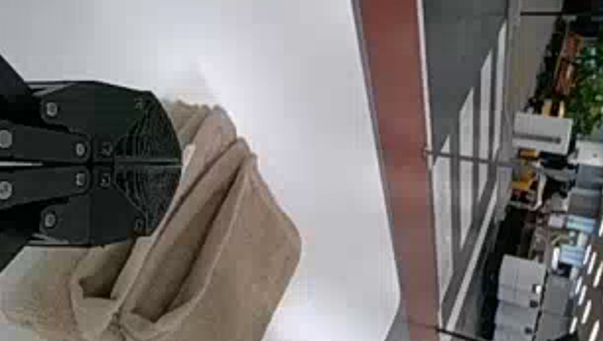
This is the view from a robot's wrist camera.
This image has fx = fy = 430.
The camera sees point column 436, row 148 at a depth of 3.95 meters.
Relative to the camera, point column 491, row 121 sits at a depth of 6.14 meters.
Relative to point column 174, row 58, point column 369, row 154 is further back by 0.31 meters.
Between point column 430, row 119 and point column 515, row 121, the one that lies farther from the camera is point column 515, row 121.
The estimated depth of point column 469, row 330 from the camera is 7.64 meters.
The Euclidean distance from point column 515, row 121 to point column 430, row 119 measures 4.58 meters.
